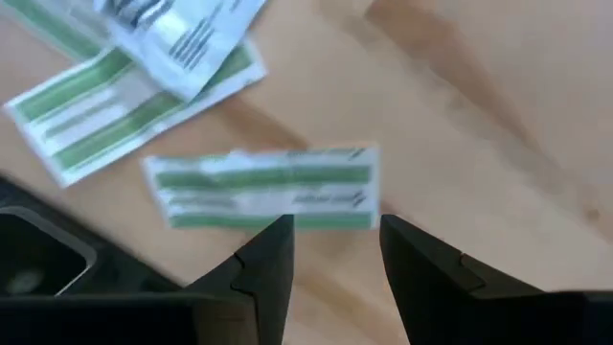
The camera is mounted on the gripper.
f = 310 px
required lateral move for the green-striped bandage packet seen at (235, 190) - Left.
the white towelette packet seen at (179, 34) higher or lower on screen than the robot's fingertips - Higher.
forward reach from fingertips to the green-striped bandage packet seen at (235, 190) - 1.6 centimeters.
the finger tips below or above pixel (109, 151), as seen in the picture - Below.
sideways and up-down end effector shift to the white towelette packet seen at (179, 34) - 5.4 centimeters left, 6.2 centimeters up.
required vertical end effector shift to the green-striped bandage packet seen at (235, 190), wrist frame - 0.6 centimeters up.
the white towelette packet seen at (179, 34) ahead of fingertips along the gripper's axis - 1.4 centimeters.
